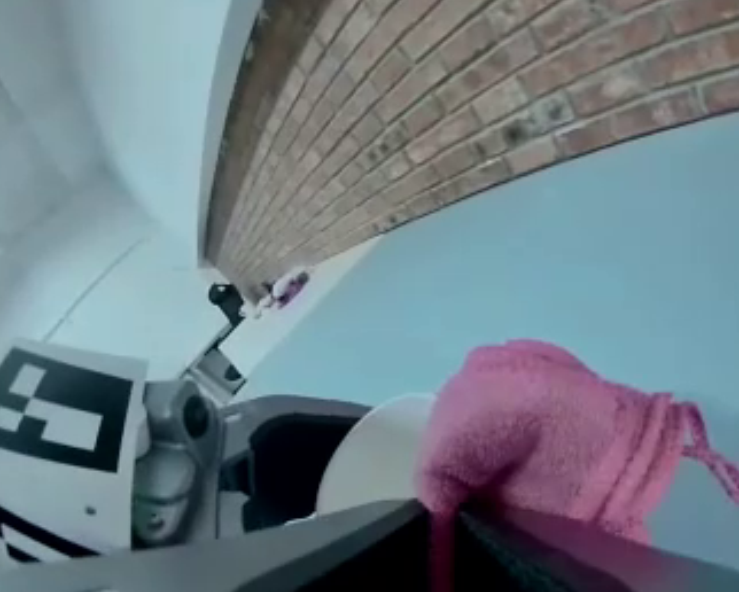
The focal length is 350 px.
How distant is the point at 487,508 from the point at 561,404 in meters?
0.039

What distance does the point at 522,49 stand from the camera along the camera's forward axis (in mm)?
441

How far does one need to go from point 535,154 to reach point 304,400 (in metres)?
0.576

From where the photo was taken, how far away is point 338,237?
1311 millimetres

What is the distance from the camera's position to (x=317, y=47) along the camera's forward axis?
71.2 cm

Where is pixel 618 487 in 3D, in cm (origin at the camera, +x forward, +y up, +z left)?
(7.5, -5.6, -7.1)

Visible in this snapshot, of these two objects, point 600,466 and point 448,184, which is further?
point 448,184

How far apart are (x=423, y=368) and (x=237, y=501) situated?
0.257 meters

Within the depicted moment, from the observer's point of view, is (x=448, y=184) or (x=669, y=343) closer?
(x=669, y=343)

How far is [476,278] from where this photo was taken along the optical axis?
0.430m

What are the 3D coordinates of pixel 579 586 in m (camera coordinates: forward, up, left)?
(0.045, -0.056, -0.038)

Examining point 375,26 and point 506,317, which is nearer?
point 506,317

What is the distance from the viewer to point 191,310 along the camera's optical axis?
3.726 meters

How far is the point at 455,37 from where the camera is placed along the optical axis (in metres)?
0.501

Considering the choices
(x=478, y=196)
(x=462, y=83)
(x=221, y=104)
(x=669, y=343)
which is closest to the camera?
(x=669, y=343)

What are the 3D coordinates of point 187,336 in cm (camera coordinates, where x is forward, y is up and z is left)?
(372.0, -40.0, 200.7)

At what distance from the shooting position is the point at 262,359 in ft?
3.063

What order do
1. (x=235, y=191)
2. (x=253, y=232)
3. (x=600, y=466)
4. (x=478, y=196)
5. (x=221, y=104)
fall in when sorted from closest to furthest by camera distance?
(x=600, y=466) < (x=478, y=196) < (x=221, y=104) < (x=235, y=191) < (x=253, y=232)

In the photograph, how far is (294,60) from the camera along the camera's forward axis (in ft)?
2.585

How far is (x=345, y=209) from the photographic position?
1132mm

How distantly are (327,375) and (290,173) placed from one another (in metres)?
0.892

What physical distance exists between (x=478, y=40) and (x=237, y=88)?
835mm

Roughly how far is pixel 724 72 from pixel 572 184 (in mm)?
258
